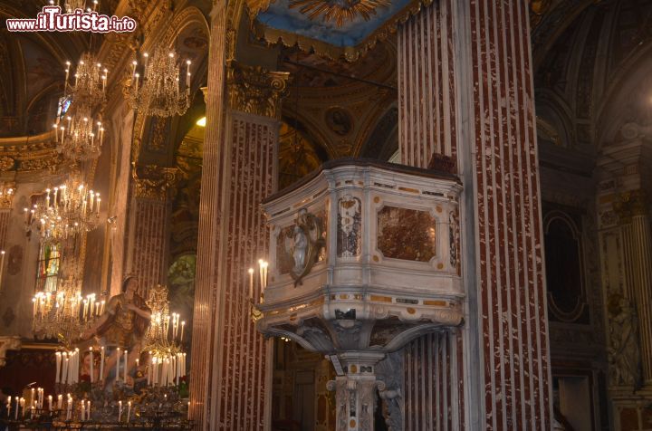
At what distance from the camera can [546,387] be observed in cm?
603

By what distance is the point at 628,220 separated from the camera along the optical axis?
13.8m

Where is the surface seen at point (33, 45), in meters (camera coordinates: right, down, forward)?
(-8.94, -5.20, 22.06)

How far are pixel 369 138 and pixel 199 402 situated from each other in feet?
31.7

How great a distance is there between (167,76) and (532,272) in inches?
260

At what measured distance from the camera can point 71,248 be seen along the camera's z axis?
18.9 m

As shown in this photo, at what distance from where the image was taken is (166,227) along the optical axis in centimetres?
1650

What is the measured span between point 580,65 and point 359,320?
1075 cm

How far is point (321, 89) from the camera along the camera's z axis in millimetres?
17984

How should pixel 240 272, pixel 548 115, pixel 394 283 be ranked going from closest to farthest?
pixel 394 283 → pixel 240 272 → pixel 548 115

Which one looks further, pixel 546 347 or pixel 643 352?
pixel 643 352

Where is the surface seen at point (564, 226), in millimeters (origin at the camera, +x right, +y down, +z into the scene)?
(4632, 220, 13984)

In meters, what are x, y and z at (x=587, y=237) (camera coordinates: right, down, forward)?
(5.15, 0.44, 14.21)

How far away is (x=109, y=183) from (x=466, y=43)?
44.3 feet

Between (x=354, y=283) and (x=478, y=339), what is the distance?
1.21m

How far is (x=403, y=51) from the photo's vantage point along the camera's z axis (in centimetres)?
742

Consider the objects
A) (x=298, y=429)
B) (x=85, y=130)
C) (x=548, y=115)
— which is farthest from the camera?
(x=298, y=429)

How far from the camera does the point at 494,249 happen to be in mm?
6102

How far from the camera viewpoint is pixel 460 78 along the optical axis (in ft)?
21.4

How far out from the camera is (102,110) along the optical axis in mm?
18828

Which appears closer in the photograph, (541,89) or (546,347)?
(546,347)

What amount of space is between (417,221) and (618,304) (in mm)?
9266
